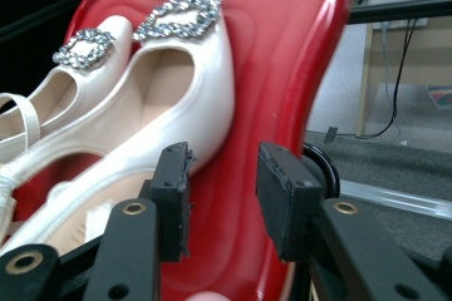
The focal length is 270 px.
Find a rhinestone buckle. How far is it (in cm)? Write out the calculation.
Position in the image: (65, 58)
Opposite edges: (67, 66), (103, 31)
Size in the image = sqrt((103 - 67)^2 + (66 - 31)^2) = 50 px
True size: about 4.0 cm
Depth = focal length * true size / size in the image = 270 * 4.0 / 50 = 21.6 cm
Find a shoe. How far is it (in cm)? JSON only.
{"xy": [80, 80], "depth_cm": 20.6}
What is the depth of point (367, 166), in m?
1.33
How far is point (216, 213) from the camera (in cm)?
16.6
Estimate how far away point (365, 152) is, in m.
1.40
